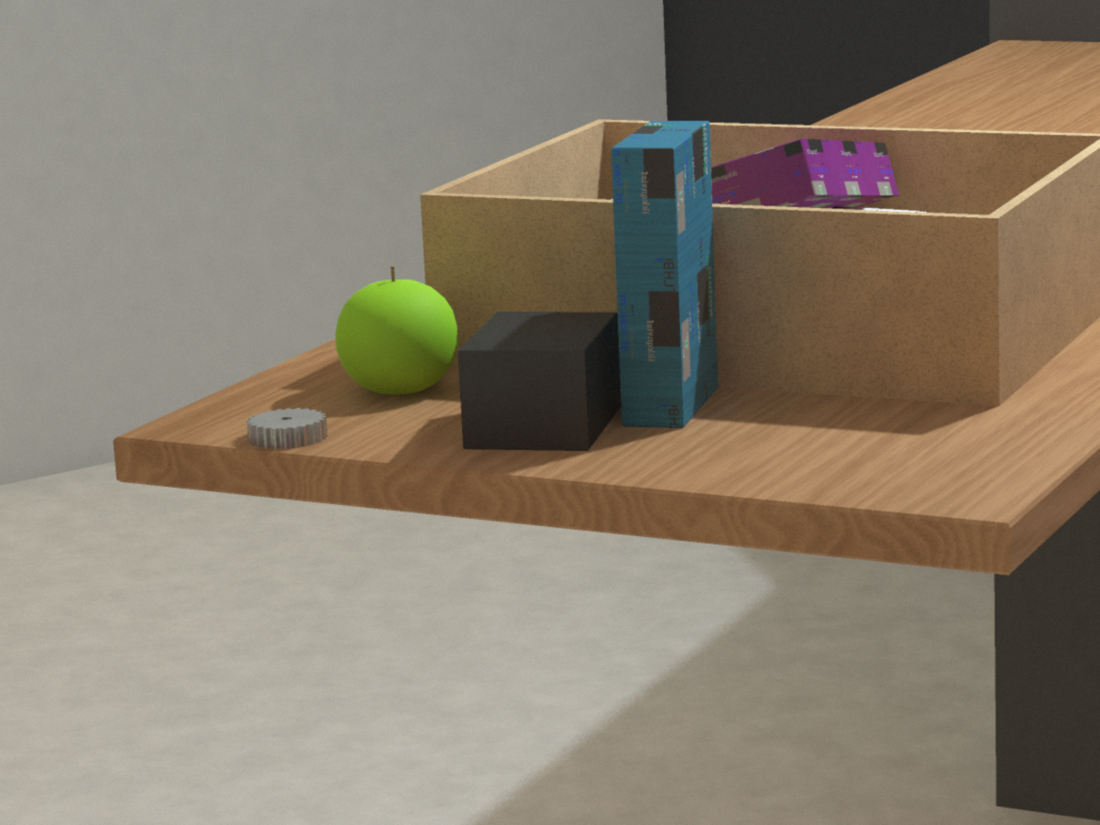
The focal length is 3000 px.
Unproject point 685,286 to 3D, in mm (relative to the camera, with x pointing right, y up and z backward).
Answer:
(84, 78, -1857)

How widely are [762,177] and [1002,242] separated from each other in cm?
21.4

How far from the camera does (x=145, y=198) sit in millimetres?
5288

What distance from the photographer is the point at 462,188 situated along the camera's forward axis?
2.053m

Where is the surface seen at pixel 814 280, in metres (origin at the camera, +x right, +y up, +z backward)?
(0.169, 0.084, -1.911)

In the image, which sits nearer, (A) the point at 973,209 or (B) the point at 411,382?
(B) the point at 411,382

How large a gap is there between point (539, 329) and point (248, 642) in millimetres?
2570

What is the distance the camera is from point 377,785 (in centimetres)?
381.2

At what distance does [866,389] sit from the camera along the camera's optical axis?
1.915 metres

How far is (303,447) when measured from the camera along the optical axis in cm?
186.1

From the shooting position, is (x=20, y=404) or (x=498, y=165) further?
(x=20, y=404)

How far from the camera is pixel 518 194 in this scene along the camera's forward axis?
7.005 ft

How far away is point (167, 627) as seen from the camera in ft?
14.606

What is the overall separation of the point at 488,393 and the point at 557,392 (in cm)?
4.4

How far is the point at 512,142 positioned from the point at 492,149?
1.84 inches

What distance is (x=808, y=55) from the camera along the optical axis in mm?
5475

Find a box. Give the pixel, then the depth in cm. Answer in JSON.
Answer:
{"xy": [665, 272], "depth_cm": 184.0}

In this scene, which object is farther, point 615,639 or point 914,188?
point 615,639
